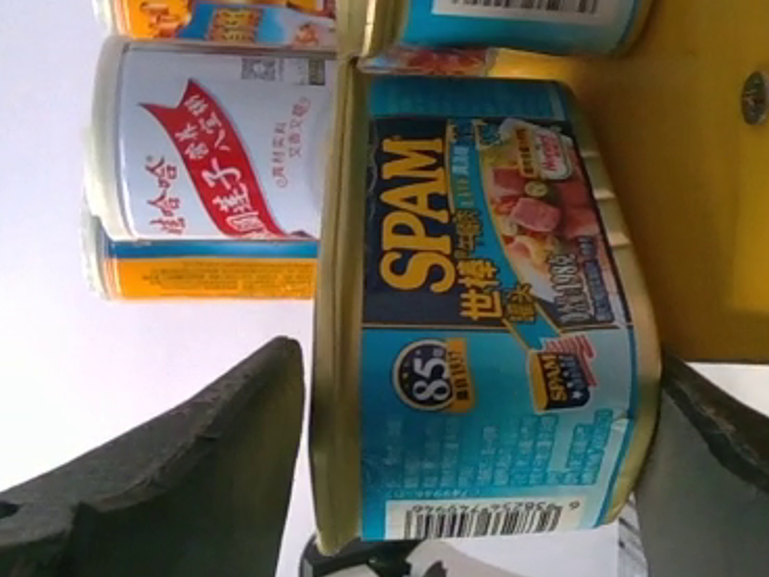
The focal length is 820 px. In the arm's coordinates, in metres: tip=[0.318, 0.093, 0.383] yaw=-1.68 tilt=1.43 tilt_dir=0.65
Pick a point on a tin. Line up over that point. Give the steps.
Tin: at (205, 138)
Going straight down, the gripper lands at: (626, 343)
Offset right in the picture ≈ -0.109 m
Offset up in the picture ≈ 0.044 m
Picture right, in the arm's axes = (cos(yaw), sin(yaw)) = (cos(-1.68), sin(-1.68)) = (-0.109, -0.994)
Picture up, in the arm's axes = (-sin(yaw), cos(yaw)) = (0.994, -0.109)
Move = offset right × picture right + offset up × picture up = -0.109 × (-0.109, -0.994) + 0.044 × (0.994, -0.109) = (0.056, 0.104) m
New position = tip + move = (0.318, 0.093) + (0.056, 0.104) = (0.374, 0.197) m
Distance to move = √(0.056² + 0.104²) = 0.118 m
Lined up to begin with (within 0.02 m)? 0.118 ≥ 0.02, so no
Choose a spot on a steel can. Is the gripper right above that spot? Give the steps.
Steel can: at (488, 361)
Going straight down, the gripper lands at: (626, 343)
Offset right in the picture ≈ 0.029 m (measured in the arm's xy plane; from this camera angle, the point appears left of the landing spot)
Offset up in the picture ≈ 0.004 m
Picture right, in the arm's axes = (cos(yaw), sin(yaw)) = (cos(-1.68), sin(-1.68)) = (-0.109, -0.994)
Picture up, in the arm's axes = (-sin(yaw), cos(yaw)) = (0.994, -0.109)
Move = offset right × picture right + offset up × picture up = 0.029 × (-0.109, -0.994) + 0.004 × (0.994, -0.109) = (0.001, -0.029) m
New position = tip + move = (0.318, 0.093) + (0.001, -0.029) = (0.319, 0.064) m
Distance to move = √(0.001² + (-0.029)²) = 0.029 m
Lined up (within 0.02 m)? 0.029 ≥ 0.02, so no
